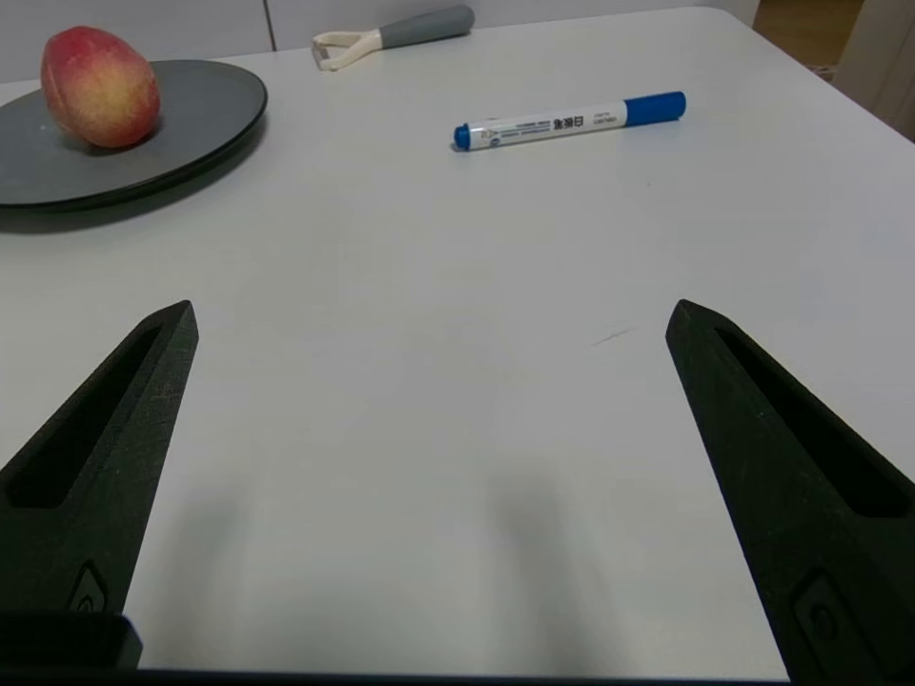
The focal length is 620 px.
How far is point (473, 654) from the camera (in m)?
0.194
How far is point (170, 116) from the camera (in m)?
0.484
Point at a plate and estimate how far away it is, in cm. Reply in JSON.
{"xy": [201, 105], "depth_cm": 48.7}
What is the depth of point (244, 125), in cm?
42.9
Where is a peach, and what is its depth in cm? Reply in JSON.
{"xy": [99, 89], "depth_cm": 41.0}
